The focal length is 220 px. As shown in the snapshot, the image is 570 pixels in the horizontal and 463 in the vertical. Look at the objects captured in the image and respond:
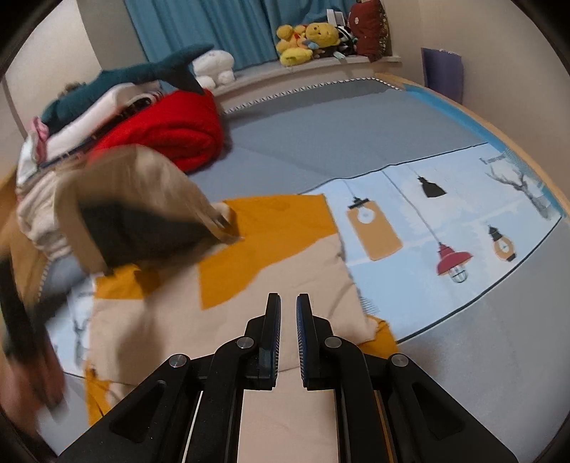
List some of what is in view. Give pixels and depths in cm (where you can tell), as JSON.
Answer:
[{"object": "shark toy", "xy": [143, 71]}, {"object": "red blanket", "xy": [171, 132], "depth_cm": 49.8}, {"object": "lamp-print sheet", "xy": [445, 221], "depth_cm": 32.1}, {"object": "bed", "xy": [356, 142], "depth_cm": 51.9}]

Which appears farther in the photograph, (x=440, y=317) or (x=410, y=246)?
(x=410, y=246)

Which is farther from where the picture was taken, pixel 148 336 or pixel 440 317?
pixel 148 336

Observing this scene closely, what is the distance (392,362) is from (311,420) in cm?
21.6

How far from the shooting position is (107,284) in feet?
1.268

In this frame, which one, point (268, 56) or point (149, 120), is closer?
point (149, 120)

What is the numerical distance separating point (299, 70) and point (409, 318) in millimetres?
1118

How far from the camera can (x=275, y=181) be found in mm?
491

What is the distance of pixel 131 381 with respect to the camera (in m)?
0.259

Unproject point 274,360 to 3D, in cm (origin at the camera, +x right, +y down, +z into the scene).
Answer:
(-0.5, 4.4, 7.4)

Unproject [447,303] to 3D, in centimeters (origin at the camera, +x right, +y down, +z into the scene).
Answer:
(23.0, 8.8, 24.4)

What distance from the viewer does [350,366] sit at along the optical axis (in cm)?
6.6

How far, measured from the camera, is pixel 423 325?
0.239 metres

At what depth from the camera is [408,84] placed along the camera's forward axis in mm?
676

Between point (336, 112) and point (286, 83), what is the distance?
43.5cm

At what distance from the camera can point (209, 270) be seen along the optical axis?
36.2 centimetres

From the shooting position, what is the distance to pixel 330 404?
8.12 inches

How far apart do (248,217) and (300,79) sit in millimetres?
906
